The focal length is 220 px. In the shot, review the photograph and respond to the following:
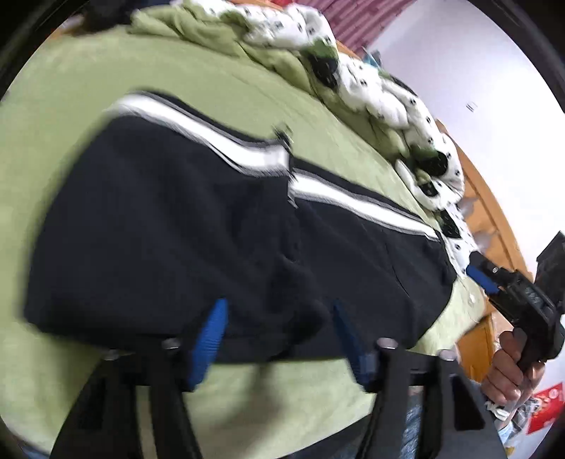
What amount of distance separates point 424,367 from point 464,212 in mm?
1534

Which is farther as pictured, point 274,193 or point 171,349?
point 274,193

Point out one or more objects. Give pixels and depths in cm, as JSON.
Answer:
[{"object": "pants", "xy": [211, 230], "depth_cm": 14.2}]

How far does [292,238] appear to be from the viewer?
0.591 ft

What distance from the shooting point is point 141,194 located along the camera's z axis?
0.124m

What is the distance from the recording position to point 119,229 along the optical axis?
0.106m

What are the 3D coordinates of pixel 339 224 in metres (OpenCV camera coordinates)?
(0.079, -0.027, 0.276)

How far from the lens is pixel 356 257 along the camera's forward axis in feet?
0.869

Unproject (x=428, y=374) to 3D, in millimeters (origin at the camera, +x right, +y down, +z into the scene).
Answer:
(59, 51, 59)

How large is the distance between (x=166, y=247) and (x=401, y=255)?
37.2 centimetres

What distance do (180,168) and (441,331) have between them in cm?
56.2

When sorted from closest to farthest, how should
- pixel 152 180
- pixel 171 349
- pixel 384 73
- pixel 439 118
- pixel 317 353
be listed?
pixel 171 349 < pixel 152 180 < pixel 317 353 < pixel 384 73 < pixel 439 118

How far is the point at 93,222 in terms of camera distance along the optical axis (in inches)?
3.84

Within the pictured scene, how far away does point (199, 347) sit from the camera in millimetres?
72

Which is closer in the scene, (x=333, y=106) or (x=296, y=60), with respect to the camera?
(x=296, y=60)

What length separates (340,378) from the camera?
18.5 cm

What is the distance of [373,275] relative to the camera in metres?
0.266

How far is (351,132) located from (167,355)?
0.760 meters
